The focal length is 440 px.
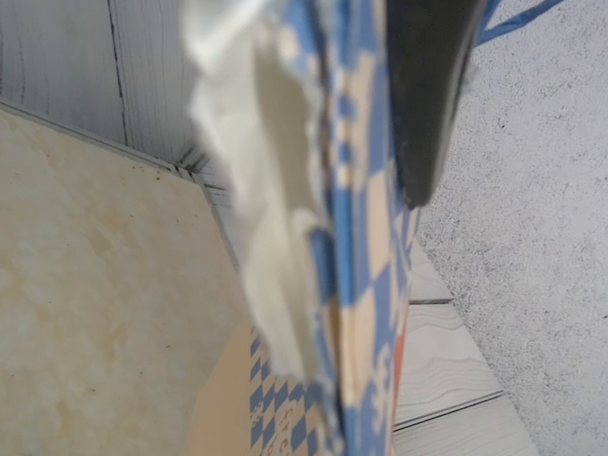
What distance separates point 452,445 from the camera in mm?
481

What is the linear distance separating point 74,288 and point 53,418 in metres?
0.123

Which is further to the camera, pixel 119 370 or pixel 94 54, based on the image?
pixel 94 54

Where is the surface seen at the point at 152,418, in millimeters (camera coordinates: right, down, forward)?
(-139, 164, 381)

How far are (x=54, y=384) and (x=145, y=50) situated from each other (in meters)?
0.383

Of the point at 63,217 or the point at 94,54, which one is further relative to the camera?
the point at 94,54

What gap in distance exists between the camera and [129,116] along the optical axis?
0.607 meters

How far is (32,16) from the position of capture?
486 millimetres

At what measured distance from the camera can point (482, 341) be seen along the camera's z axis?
50.7cm

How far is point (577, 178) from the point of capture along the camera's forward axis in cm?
48.3

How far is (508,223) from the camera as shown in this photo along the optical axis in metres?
0.512

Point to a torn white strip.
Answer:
(252, 156)

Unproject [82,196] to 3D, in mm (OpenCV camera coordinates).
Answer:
(-243, -28, 495)

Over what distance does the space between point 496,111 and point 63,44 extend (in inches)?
19.40

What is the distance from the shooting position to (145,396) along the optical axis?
0.392 m

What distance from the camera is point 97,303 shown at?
0.422 meters

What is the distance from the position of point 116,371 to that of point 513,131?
491mm

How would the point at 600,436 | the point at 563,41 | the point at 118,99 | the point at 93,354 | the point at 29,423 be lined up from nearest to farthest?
1. the point at 29,423
2. the point at 93,354
3. the point at 600,436
4. the point at 563,41
5. the point at 118,99
